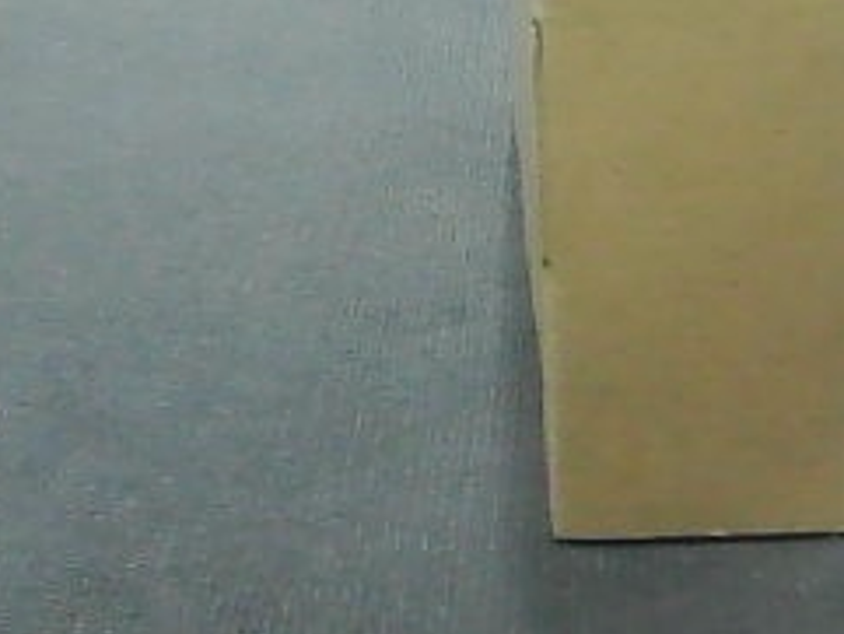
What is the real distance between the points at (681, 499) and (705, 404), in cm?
1.9
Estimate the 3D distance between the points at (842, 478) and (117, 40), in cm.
38.5
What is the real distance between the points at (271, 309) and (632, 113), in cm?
15.9
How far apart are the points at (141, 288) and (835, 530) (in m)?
0.19
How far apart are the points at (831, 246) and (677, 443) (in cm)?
4.4
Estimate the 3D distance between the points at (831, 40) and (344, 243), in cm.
20.0
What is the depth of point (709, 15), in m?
0.27
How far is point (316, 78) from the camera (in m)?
0.57
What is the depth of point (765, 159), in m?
0.28
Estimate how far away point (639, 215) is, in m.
0.28
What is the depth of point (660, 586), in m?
0.30
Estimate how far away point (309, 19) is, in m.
0.62
